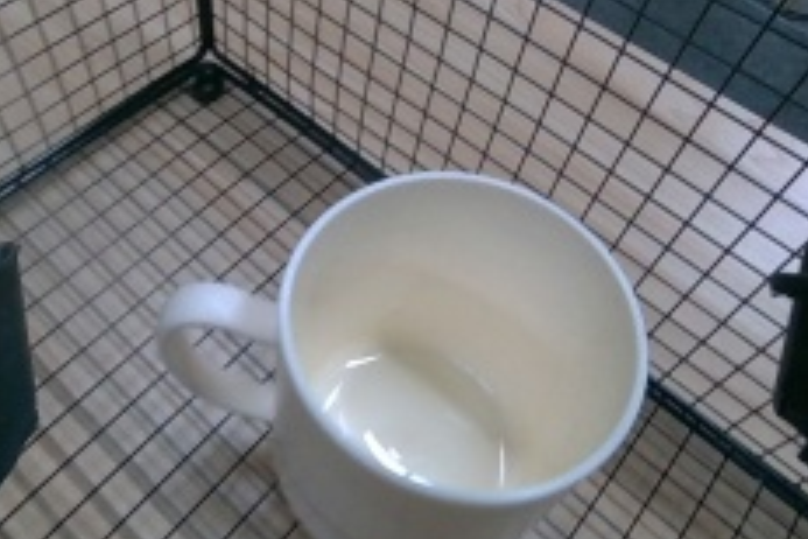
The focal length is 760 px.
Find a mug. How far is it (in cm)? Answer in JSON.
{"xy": [463, 362], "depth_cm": 24.7}
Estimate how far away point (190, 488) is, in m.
0.24
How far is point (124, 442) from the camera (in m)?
0.24
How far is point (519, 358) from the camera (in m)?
0.23
